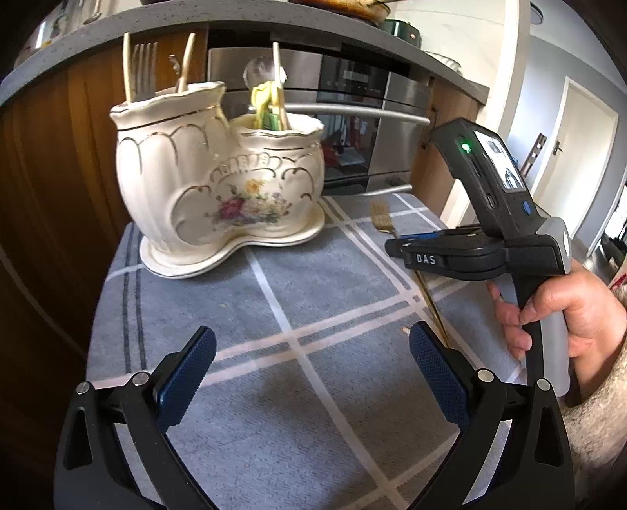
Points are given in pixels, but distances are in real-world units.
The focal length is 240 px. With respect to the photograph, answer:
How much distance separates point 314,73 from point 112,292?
1.430ft

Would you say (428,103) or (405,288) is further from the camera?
(428,103)

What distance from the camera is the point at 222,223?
0.566ft

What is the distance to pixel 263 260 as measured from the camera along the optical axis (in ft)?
0.720

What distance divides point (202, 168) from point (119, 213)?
29.5cm

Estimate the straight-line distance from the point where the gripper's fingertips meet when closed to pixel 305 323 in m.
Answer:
0.049

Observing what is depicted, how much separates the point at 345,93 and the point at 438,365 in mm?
485

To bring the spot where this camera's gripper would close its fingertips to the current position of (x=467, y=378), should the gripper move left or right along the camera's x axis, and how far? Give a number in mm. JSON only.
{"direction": "right", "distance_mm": 54}

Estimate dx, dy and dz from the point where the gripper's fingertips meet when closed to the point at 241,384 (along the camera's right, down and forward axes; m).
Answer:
(-0.047, 0.046, 0.006)

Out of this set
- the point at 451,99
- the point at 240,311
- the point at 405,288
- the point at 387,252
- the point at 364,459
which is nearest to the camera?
the point at 364,459

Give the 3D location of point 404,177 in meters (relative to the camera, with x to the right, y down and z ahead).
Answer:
(0.278, -0.252, 0.677)

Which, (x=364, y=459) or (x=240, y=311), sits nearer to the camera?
(x=364, y=459)

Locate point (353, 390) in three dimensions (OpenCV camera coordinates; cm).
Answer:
(2.6, 8.7, 14.2)

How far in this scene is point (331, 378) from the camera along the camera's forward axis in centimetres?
14.7

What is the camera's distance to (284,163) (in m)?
0.160

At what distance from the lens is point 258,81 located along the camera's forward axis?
0.179 meters

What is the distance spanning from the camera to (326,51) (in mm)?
394

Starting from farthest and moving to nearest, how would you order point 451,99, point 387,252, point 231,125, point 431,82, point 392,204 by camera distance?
point 451,99 > point 431,82 > point 392,204 > point 387,252 > point 231,125

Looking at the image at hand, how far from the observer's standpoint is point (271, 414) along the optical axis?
12.4 centimetres

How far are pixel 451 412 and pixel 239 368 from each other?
12.9 centimetres

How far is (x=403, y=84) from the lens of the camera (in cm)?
44.0

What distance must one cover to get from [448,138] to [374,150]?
46.9cm

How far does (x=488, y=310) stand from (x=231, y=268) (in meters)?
0.261

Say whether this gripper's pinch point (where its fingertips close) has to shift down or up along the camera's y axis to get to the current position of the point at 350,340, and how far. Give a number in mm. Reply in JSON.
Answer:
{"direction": "down", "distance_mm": 25}

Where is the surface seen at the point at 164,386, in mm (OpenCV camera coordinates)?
(-51, 43, 63)

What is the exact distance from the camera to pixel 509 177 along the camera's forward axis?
10.4 centimetres
